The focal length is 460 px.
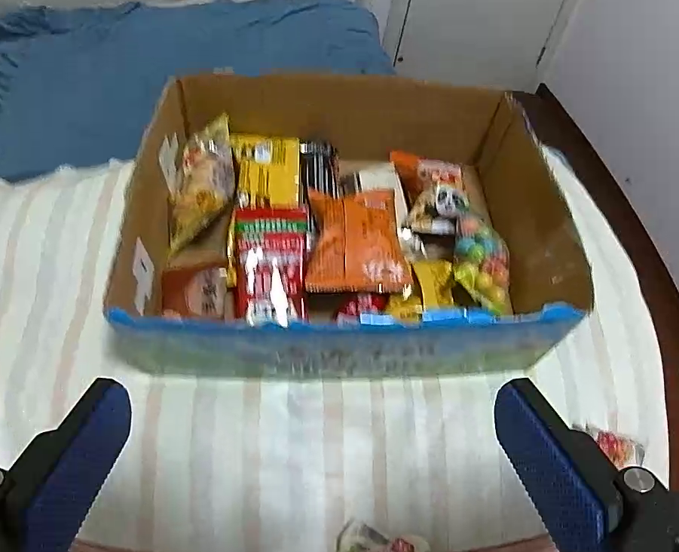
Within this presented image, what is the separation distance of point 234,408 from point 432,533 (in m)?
0.180

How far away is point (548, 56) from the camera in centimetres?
192.8

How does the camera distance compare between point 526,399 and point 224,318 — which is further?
point 224,318

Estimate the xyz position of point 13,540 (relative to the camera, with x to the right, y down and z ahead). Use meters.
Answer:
(-0.052, 0.045, 0.053)

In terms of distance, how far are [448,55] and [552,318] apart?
1916 mm

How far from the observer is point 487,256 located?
0.387 metres

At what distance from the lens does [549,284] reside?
14.04 inches

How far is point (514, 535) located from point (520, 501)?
0.029 metres

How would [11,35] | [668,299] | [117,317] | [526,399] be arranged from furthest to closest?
1. [668,299]
2. [11,35]
3. [117,317]
4. [526,399]

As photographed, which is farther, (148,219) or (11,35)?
(11,35)

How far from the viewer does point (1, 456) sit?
27.4cm

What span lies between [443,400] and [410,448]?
48 millimetres

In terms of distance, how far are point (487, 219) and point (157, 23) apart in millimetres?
1242

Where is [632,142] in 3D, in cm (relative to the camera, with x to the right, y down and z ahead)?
(124.3, -53.5, 160.6)

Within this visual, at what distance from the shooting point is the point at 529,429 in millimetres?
94

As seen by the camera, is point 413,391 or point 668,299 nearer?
point 413,391

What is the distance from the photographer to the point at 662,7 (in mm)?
1232

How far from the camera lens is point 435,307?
34.1 cm

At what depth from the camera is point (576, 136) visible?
1932 millimetres

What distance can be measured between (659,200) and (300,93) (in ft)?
5.709

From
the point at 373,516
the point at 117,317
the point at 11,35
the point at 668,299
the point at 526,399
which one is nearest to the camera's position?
the point at 526,399

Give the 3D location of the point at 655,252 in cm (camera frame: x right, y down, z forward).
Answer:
(131.1, -7.6, 159.4)

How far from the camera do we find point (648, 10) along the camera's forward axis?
1308 millimetres
